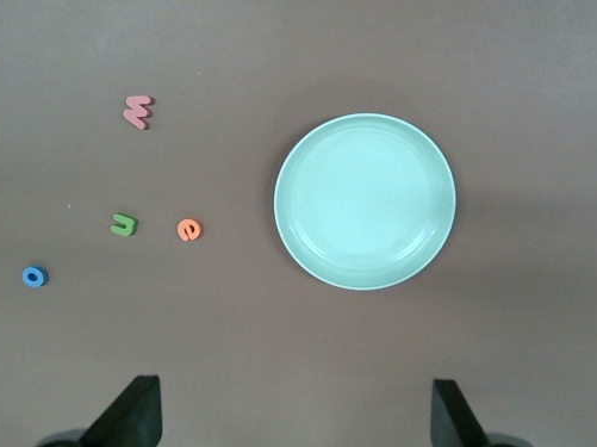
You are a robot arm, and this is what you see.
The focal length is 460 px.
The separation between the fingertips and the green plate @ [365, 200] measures 374 mm.
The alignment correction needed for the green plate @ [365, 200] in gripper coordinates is 53 mm to the right and 41 mm up.
